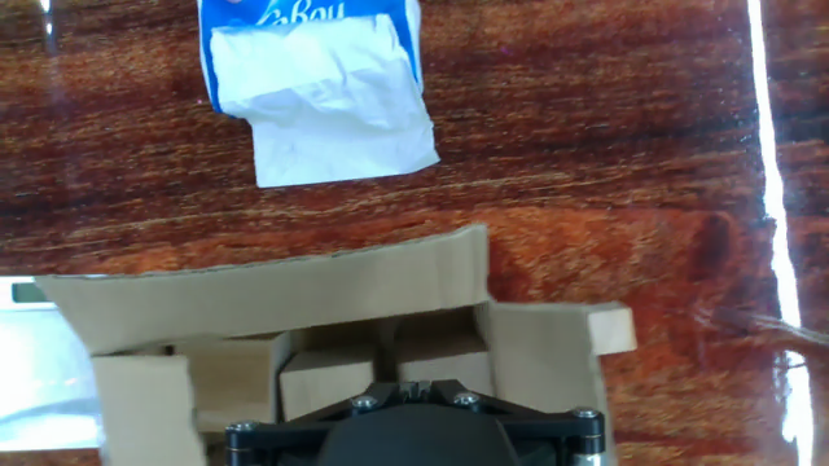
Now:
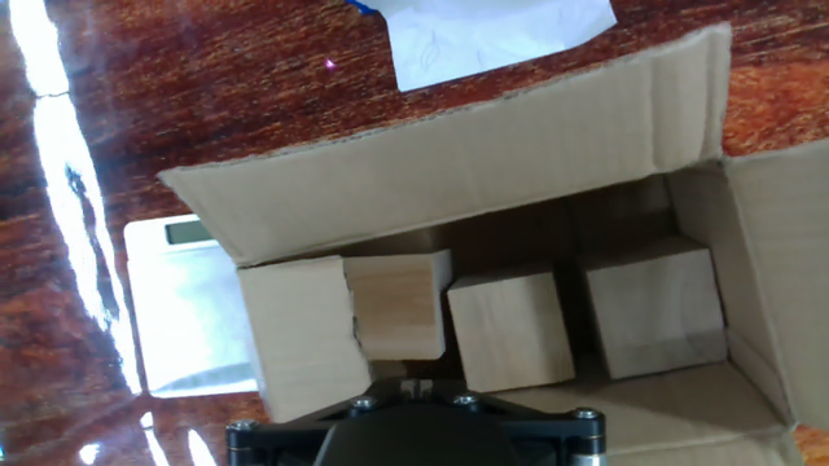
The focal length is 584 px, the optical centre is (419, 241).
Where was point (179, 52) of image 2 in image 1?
[48, 122]
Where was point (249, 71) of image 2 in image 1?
[117, 150]
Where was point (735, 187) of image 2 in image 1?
[491, 324]
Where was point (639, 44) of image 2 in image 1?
[457, 178]
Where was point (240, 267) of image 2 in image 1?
[93, 354]
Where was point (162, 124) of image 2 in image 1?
[21, 186]
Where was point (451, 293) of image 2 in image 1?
[283, 376]
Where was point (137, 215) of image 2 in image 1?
out of view
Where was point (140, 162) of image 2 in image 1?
out of view
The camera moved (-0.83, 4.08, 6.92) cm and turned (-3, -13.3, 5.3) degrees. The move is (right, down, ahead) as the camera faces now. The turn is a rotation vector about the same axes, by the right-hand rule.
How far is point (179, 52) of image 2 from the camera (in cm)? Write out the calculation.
Match in image 1: (48, 122)
Lens distortion: small
Corrected for the turn = (48, 122) rotated by (3, 13.3, -5.3) degrees = (204, 130)
Disparity in y = 130 - 52 = 78 px
Pixels from centre = 130 - 241 = -111 px
Depth = (focal length · move down - pixels from centre · move ahead) / disparity = (584 · 4.08 - (-111) · 6.92) / 78 = (2382.72 - (-768.12)) / 78 = 3150.84 / 78 = 40.4 cm
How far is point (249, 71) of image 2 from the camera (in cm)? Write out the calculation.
Match in image 1: (117, 150)
Lens distortion: small
Corrected for the turn = (117, 150) rotated by (3, 13.3, -5.3) degrees = (263, 148)
Disparity in y = 148 - 71 = 77 px
Pixels from centre = 148 - 241 = -93 px
Depth = (focal length · move down - pixels from centre · move ahead) / disparity = (584 · 4.08 - (-93) · 6.92) / 77 = (2382.72 - (-643.56)) / 77 = 3026.28 / 77 = 39.3 cm
